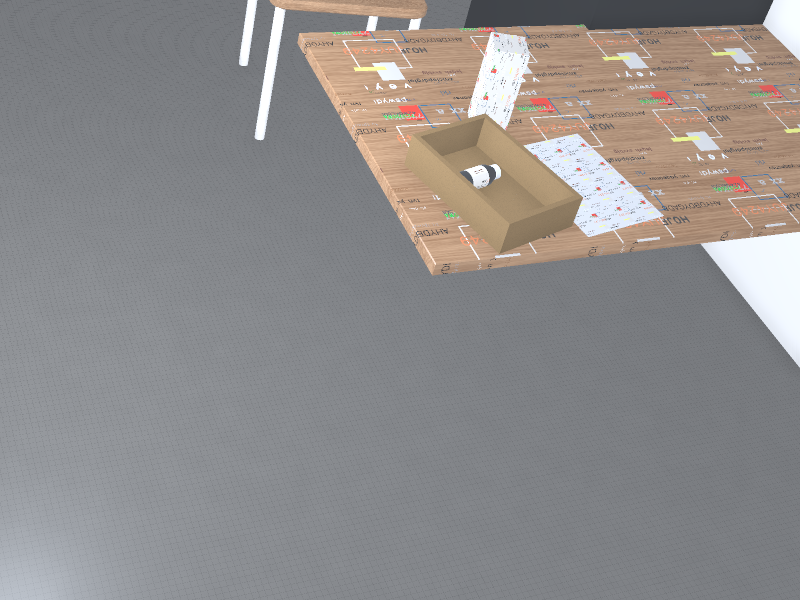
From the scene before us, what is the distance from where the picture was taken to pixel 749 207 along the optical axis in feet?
8.877

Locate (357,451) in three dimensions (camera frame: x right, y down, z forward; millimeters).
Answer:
(-96, 342, 2844)

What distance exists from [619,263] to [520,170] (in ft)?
3.494

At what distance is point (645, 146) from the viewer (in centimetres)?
279.8

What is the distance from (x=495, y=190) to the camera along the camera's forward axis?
2.552 meters

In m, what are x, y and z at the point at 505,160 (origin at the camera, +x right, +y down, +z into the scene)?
(0.218, -0.288, 2.599)

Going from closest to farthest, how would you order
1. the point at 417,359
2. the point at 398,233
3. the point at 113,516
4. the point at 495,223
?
the point at 495,223
the point at 113,516
the point at 417,359
the point at 398,233

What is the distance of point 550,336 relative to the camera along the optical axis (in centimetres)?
326.8

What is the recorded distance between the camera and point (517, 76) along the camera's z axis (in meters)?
2.605

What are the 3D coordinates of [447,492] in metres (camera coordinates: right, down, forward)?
(0.106, 0.429, 2.811)

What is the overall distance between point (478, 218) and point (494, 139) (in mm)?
255

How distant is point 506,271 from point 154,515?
1.259 metres

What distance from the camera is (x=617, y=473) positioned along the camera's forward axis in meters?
2.962

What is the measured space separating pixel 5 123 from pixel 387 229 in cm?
108.2

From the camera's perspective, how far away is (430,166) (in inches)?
98.14

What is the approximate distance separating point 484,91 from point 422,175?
24.9 centimetres

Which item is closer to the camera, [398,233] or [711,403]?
[711,403]

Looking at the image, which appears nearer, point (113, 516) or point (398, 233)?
point (113, 516)

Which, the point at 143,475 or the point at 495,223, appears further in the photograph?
the point at 143,475

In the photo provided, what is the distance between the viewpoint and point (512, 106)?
265.5 centimetres

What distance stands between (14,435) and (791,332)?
2019 millimetres

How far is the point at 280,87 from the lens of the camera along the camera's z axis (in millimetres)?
3849

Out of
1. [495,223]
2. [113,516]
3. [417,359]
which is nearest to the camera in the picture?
[495,223]
